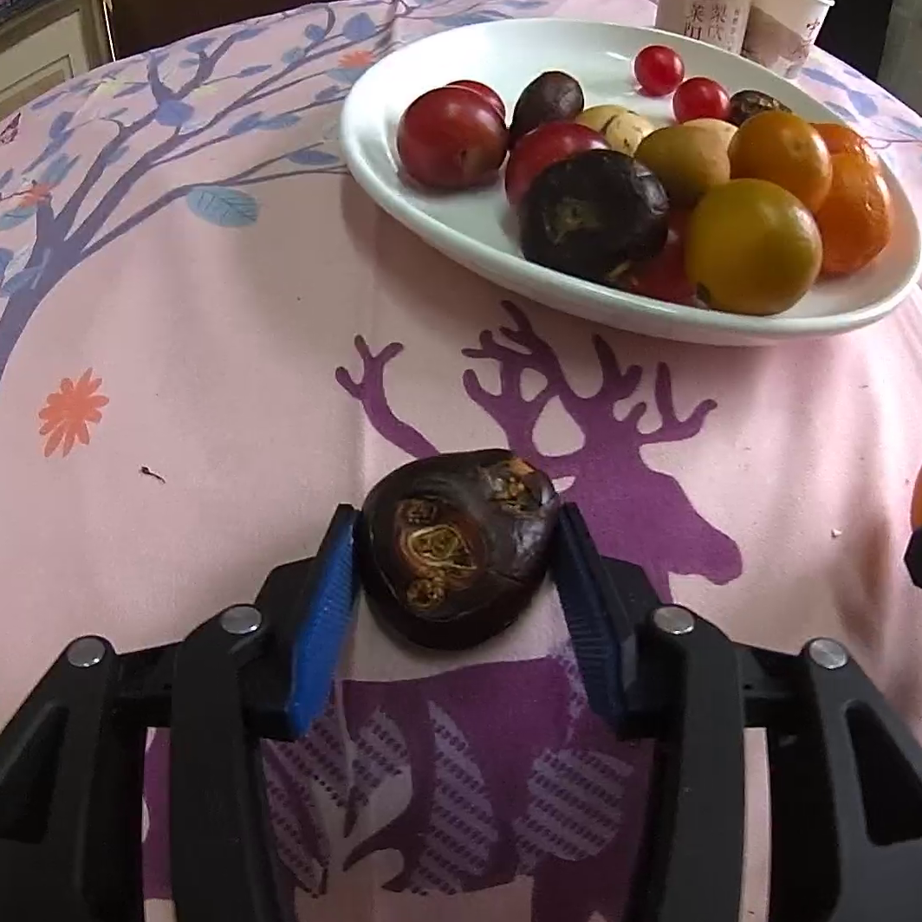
> Which of these is closer to the viewer: the paper cup near 788,11 or the dark fruit near 451,531?
A) the dark fruit
B) the paper cup
A) the dark fruit
> For this image, determine the depth of the small yellow-brown round fruit near 754,249.
A) 109 mm
B) 227 mm
A) 109 mm
> Can I get the width of the dark fruit near 451,531?
A) 20 mm
B) 41 mm
C) 60 mm
D) 28 mm
B) 41 mm
> If you measured from the camera, would the white plate near 590,42 or the orange near 777,148 be closer?
A) the white plate
B) the orange
B) the orange
> How far apart, point to point, are the orange near 777,148 and the dark fruit near 451,531?
A) 223 mm
B) 141 mm
B) 141 mm
